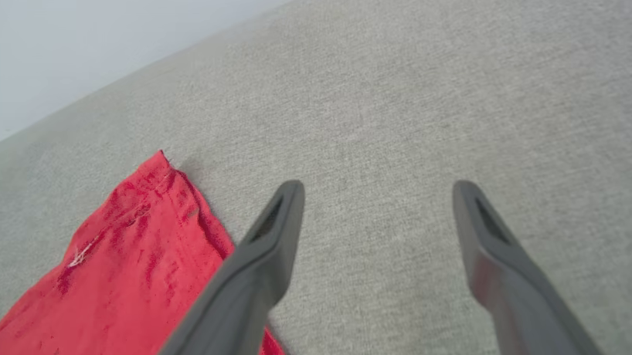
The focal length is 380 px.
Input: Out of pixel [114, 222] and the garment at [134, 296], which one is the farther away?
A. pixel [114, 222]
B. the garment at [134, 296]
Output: A.
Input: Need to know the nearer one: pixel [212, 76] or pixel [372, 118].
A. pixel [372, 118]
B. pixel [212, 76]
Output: A.
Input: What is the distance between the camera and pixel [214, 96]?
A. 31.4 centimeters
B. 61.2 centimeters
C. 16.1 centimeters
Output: A.
